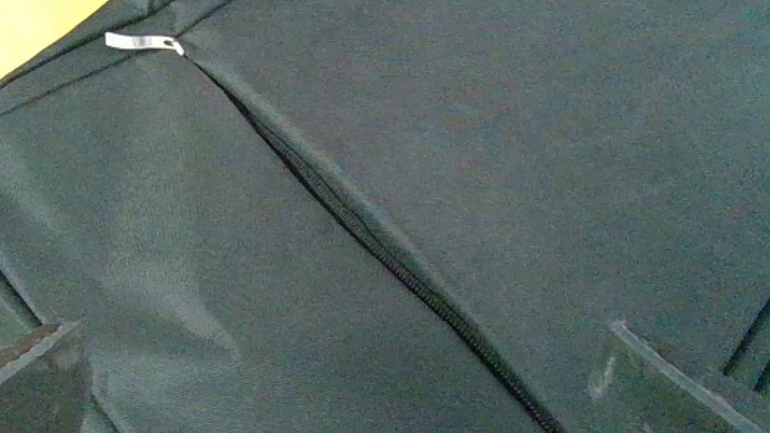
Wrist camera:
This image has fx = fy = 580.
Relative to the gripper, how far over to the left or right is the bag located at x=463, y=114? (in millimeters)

right: 50 millimeters

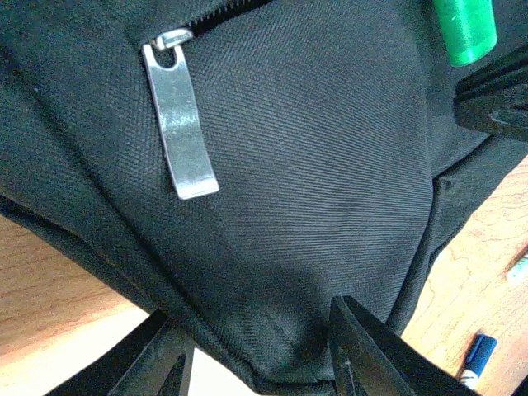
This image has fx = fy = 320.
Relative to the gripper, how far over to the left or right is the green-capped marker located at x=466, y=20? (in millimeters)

right: 79 millimeters

